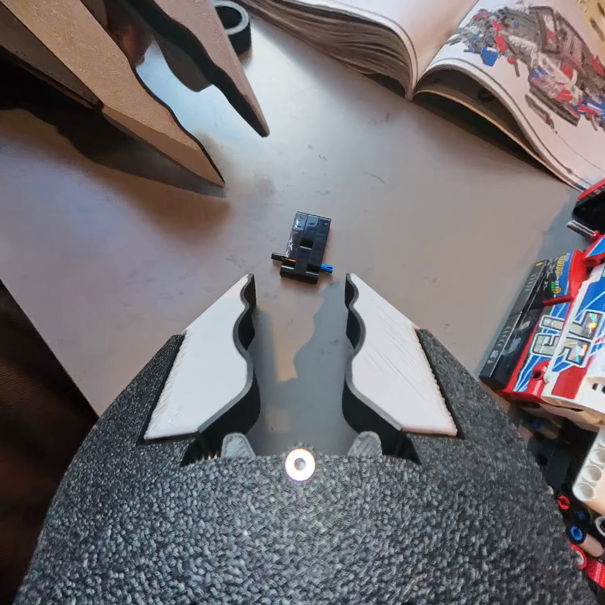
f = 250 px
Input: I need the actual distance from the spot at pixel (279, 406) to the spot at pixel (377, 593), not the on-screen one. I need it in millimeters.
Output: 108 millimeters
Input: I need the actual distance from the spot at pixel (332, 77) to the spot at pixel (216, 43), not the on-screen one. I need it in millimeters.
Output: 121 millimeters
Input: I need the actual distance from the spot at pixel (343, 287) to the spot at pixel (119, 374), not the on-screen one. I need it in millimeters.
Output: 139 millimeters
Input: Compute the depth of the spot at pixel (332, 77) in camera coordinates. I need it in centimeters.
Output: 21.6 centimeters
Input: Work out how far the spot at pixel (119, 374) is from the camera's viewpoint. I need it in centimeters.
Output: 14.0 centimeters
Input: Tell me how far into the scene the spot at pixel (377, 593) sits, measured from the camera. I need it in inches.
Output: 1.5 inches
